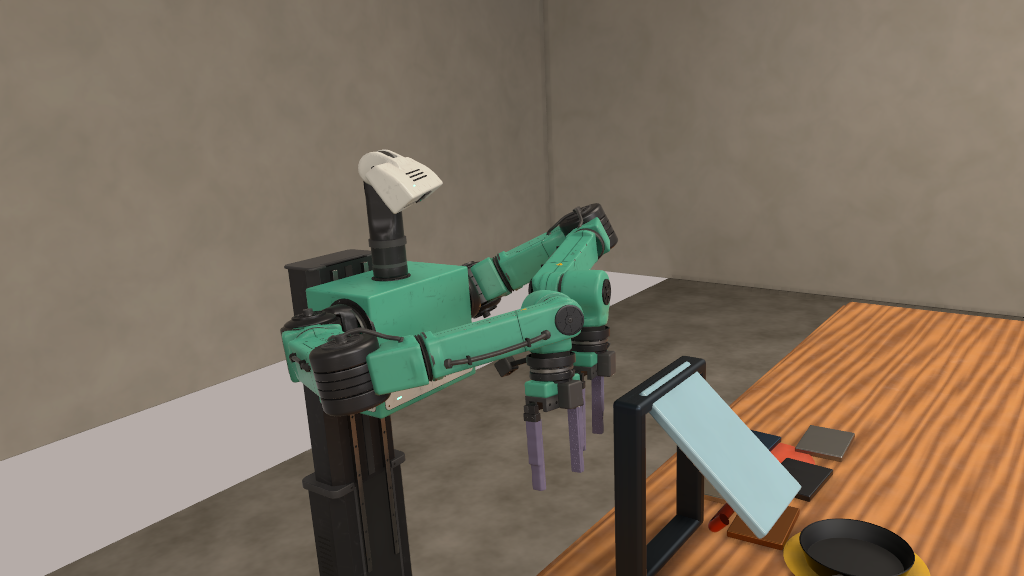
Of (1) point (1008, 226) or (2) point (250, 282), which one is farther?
(1) point (1008, 226)

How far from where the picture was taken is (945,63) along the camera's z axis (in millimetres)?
5115

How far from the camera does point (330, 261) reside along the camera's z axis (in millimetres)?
1441

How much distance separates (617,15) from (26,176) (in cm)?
448.4

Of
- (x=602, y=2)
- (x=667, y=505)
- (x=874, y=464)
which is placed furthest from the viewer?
(x=602, y=2)

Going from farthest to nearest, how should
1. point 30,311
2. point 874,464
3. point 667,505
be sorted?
point 30,311 > point 874,464 > point 667,505

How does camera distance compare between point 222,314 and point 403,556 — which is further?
point 222,314

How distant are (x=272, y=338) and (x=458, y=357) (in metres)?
4.168

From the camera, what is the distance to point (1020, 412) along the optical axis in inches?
75.10

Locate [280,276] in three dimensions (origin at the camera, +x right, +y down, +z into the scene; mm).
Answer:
(-1441, -72, 4898)

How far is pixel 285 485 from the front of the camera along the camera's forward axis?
11.046ft

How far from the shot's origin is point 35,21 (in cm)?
363.9

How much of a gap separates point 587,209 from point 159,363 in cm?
356.9

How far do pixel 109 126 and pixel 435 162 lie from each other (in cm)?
244.2

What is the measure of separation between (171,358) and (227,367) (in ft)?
1.205

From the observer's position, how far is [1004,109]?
196.02 inches

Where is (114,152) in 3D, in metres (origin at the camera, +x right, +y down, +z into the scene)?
(-2.018, -0.688, 3.994)

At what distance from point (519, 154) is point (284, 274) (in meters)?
2.593

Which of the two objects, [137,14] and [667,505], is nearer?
[667,505]

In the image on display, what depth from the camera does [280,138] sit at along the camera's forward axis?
4.787 meters

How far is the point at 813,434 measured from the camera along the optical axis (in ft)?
5.935

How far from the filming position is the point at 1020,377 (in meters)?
2.124

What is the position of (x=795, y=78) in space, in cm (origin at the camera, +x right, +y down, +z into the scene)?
(205.0, -151.5, 569.0)
